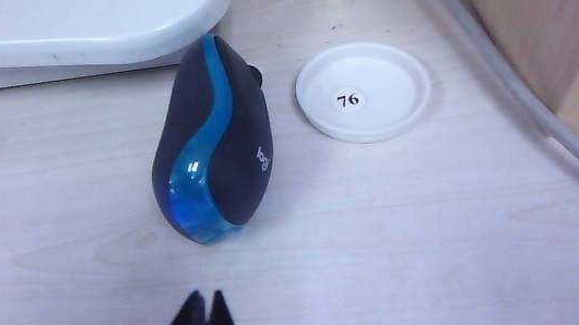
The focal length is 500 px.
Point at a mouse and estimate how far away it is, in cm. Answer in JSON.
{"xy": [212, 163], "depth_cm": 18.5}
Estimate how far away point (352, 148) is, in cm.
23.7
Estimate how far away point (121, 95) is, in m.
0.281
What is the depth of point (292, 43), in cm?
29.0
